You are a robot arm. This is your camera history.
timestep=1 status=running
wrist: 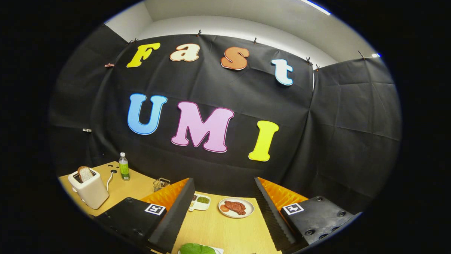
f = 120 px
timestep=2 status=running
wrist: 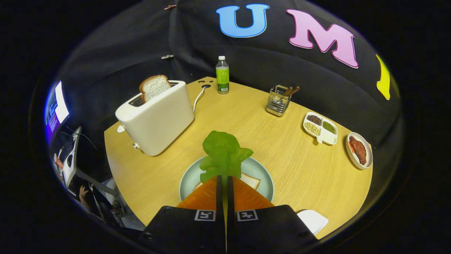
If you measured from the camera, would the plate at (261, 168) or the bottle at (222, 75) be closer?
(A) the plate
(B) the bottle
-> A
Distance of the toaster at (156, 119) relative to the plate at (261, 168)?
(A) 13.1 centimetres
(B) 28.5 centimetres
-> B
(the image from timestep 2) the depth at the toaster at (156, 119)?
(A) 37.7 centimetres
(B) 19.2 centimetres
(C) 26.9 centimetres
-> C
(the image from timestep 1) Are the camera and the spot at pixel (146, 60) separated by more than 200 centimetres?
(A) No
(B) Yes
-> A
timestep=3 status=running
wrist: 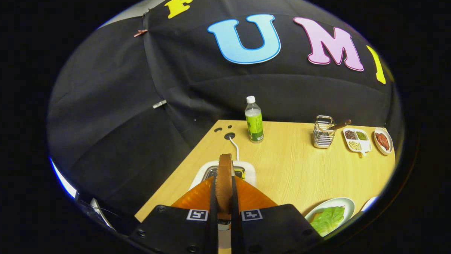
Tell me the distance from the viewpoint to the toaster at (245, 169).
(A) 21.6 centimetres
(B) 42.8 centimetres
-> A
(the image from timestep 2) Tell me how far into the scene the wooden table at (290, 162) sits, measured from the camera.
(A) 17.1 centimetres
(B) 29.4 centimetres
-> B
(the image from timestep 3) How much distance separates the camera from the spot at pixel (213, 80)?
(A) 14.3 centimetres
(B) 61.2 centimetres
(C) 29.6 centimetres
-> B
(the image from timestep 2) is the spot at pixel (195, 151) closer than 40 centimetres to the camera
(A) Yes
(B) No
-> A
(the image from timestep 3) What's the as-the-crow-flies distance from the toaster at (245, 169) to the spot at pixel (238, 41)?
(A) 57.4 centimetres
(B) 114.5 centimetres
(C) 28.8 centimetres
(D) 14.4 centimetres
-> A
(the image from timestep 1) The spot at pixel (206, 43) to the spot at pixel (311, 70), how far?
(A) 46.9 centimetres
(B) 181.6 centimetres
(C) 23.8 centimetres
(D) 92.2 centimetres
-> D
